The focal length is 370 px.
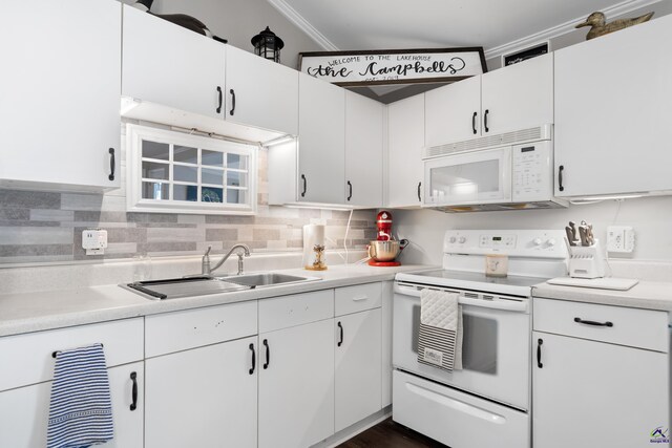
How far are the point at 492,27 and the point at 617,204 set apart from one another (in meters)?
1.36

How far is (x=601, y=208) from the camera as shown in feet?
7.12

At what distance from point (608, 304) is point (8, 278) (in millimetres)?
2524

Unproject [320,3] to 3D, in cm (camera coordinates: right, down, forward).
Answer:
(-11, -153, 258)

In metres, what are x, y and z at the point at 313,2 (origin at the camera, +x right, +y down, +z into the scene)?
(-0.16, -1.54, 2.59)

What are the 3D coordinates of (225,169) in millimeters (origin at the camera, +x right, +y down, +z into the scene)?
(-686, -338, 2307)

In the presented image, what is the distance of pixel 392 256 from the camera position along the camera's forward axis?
286 centimetres

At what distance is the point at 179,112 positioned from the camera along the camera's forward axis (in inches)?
72.4

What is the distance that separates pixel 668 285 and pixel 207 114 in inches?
96.3

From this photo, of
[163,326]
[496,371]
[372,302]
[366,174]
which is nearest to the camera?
[163,326]

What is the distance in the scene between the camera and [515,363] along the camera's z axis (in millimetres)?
1806

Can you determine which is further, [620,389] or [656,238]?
[656,238]

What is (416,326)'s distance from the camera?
7.27 ft

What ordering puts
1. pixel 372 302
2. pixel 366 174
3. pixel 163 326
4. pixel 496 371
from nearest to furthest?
pixel 163 326, pixel 496 371, pixel 372 302, pixel 366 174

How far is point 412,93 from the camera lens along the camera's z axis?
3135 mm

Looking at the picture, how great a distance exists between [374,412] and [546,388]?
1.00 meters

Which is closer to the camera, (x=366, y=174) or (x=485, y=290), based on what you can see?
(x=485, y=290)

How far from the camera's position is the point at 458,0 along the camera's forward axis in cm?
229

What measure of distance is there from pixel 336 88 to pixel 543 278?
178 centimetres

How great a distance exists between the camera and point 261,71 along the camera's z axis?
2.11 meters

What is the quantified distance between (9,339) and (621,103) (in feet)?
8.74

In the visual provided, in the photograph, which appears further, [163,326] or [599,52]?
[599,52]

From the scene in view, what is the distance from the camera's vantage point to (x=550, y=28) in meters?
2.38
